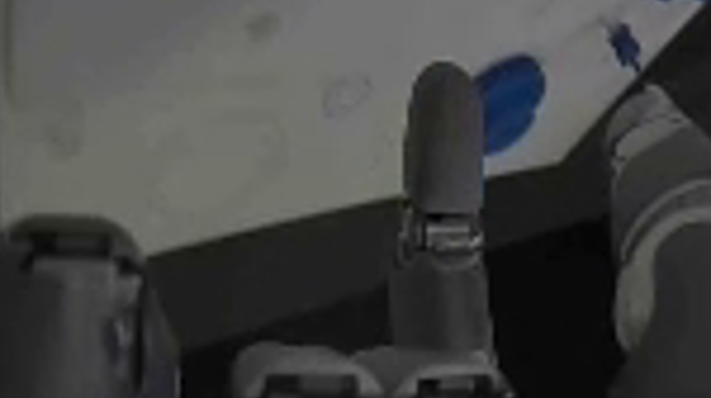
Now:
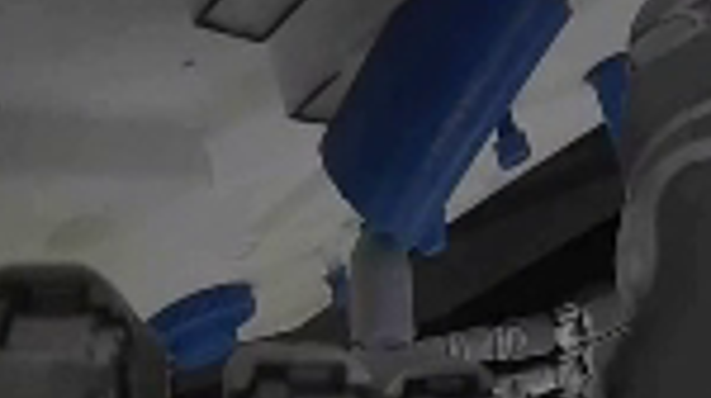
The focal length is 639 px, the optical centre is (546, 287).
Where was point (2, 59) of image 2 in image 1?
out of view
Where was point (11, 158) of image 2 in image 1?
out of view
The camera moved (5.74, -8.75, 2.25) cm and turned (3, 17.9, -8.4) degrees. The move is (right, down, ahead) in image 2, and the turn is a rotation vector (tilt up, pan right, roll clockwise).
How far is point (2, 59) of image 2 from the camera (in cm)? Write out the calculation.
Same point in image 1: out of view, so can't triangulate
Depth by eye ~ 9.8 cm
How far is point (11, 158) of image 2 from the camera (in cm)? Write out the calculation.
Same point in image 1: out of view, so can't triangulate
Depth by eye ~ 11.2 cm
